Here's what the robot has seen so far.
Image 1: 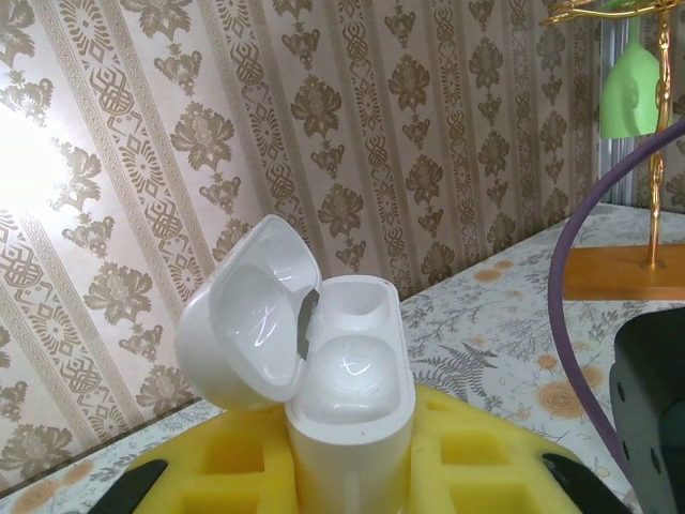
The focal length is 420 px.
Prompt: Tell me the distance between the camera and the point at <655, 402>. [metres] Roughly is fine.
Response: Roughly 0.11 meters from the viewpoint.

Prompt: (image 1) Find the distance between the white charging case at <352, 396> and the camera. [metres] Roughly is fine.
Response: The depth is 0.07 meters.

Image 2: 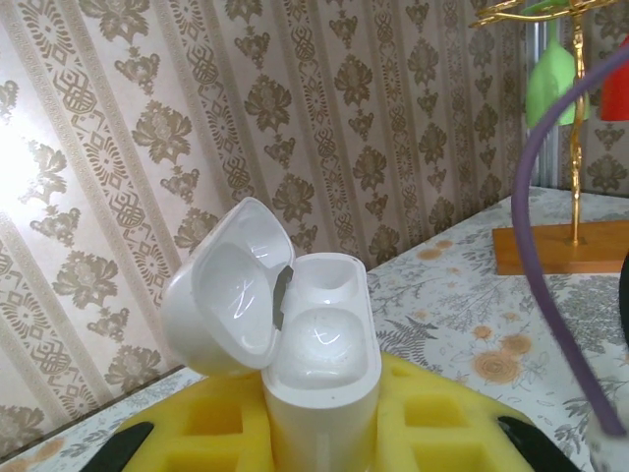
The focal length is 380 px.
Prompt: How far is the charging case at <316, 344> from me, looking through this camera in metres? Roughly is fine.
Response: Close to 0.07 meters.

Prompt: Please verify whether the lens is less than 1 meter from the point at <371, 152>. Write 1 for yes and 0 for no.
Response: 1

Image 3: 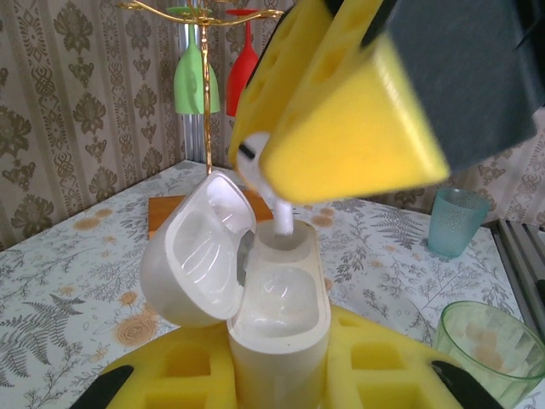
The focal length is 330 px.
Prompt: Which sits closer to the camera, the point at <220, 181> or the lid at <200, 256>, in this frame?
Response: Closer: the lid at <200, 256>

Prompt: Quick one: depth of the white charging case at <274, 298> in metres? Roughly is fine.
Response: That's 0.07 meters.

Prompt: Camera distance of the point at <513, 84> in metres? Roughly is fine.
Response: 0.08 meters or so.

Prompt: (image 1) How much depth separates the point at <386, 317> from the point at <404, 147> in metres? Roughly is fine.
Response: 0.50 meters more distance.

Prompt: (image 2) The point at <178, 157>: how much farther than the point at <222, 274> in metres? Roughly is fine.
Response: The gap is 0.40 meters.

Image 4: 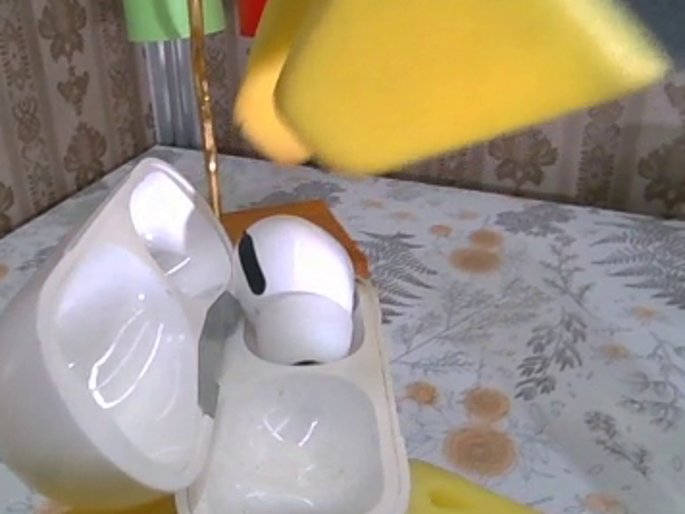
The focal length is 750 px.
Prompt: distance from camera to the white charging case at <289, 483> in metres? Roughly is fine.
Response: 0.07 meters, roughly.

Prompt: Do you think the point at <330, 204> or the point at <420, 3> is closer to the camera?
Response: The point at <420, 3> is nearer.

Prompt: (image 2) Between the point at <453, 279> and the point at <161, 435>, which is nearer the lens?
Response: The nearer one is the point at <161, 435>.

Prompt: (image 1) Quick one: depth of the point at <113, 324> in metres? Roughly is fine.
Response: It's roughly 0.46 meters from the lens.

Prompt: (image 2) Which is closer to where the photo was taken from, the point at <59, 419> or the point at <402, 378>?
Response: The point at <402, 378>, I think.

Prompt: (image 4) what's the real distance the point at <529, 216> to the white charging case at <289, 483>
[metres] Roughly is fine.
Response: They're about 0.64 meters apart.

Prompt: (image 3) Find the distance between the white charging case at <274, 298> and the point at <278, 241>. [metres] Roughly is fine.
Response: Around 0.02 meters.

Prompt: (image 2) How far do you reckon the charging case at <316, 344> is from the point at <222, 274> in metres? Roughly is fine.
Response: That's roughly 0.02 meters.

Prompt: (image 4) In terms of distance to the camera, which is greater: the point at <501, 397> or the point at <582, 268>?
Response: I think the point at <582, 268>.

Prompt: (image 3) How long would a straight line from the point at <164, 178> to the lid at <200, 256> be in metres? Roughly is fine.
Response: Around 0.72 meters.

